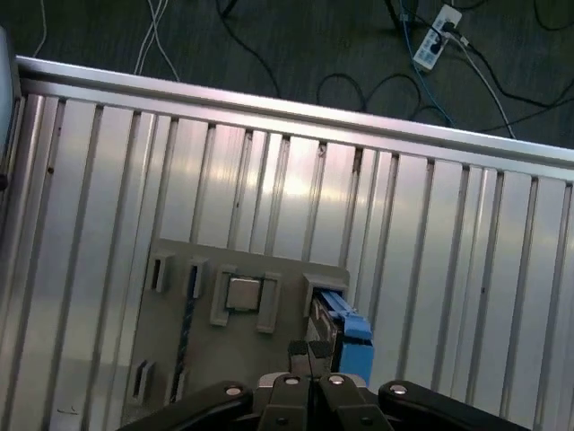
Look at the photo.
Tell me the distance from the viewpoint to pixel (18,171).
36.7 cm
distance from pixel (18,171) to pixel (256,278)?
27.2 cm
i need the depth for pixel (256,278)
36.3 cm
Of the two, pixel (254,117) and pixel (265,56), which is closest to the camera?
pixel (254,117)
Estimate the camera's range to pixel (176,356).
33.9 cm
Need depth of pixel (33,139) from the camera.
37.1 cm
what is distance between pixel (176,356) and pixel (265,56)
112.0 cm
What is the depth value of pixel (218,375)?
36.3 cm
